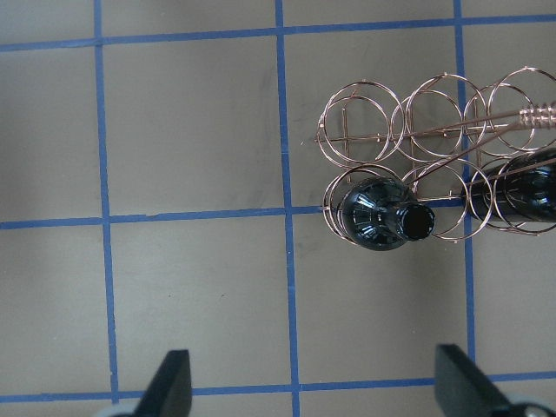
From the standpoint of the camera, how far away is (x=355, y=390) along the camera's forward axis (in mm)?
543

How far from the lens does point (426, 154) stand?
1.761 ft

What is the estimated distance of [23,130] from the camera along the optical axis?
0.538m

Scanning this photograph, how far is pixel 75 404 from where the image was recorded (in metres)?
0.546

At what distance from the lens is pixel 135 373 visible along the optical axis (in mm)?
545

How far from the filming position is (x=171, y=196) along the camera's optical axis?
0.539 m

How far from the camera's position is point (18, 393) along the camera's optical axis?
54.6 cm

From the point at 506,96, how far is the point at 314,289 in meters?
0.365

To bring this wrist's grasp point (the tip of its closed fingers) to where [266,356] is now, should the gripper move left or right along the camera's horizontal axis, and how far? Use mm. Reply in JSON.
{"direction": "left", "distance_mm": 34}

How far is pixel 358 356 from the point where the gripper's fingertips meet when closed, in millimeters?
418

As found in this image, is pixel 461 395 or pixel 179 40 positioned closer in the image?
pixel 461 395

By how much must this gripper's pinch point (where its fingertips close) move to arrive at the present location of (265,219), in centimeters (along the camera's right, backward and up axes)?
(-3.5, -37.9, 4.2)

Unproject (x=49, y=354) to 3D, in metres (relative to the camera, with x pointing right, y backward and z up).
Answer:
(-0.319, -0.545, -0.203)

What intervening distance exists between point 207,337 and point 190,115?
0.299 metres

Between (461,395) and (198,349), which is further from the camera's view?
(198,349)

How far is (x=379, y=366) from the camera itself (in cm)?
54.2

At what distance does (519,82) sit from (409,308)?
1.106 feet

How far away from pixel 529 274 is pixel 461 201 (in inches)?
5.34

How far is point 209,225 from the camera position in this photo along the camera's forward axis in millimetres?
540

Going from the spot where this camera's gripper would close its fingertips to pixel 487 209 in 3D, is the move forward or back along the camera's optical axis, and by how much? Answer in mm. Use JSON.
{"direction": "forward", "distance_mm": 303}

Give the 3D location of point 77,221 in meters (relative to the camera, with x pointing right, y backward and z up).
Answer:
(-0.277, -0.541, -0.022)

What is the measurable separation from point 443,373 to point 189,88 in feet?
1.595

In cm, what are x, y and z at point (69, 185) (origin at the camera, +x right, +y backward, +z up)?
(-28.8, -54.0, 2.7)

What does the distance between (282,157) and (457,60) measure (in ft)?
0.873
